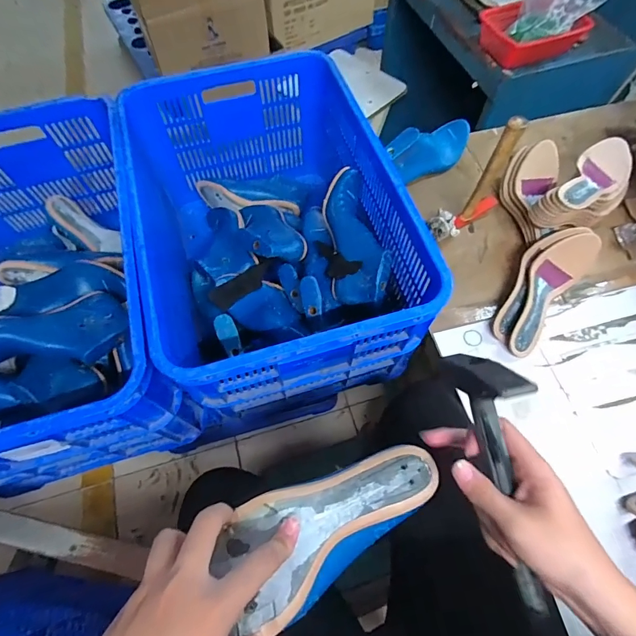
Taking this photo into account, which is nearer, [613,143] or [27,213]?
[613,143]

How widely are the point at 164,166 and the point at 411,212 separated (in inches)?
23.68

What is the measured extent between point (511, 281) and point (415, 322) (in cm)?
26.6

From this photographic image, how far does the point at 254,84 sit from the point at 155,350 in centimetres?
61.2

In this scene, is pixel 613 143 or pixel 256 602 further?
pixel 613 143

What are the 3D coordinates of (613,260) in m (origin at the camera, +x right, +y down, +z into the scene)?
(0.551, -0.107, 0.745)

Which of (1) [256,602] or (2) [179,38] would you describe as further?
(2) [179,38]

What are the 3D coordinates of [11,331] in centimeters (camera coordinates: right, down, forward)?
(-46.3, 2.0, 60.4)

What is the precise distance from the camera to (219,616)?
0.795 ft

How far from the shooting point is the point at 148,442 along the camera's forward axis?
2.325 ft

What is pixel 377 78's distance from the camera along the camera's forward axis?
4.407 feet

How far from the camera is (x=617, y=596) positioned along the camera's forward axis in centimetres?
29.6

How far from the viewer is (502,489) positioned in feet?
1.127

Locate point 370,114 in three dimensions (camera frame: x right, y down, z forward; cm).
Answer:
(17.1, -66.3, 130.1)

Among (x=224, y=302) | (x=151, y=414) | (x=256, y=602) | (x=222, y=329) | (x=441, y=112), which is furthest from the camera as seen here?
(x=441, y=112)

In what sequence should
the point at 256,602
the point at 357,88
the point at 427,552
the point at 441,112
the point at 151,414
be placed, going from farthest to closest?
the point at 441,112, the point at 357,88, the point at 151,414, the point at 427,552, the point at 256,602

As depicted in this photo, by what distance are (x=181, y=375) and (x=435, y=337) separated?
0.415 m

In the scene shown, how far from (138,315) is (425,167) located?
62.2 centimetres

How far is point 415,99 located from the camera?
4.926 feet

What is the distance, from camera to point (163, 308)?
1.907 ft

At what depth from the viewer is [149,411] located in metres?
0.579

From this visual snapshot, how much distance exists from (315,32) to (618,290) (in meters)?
2.125

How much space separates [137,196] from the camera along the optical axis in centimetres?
64.4
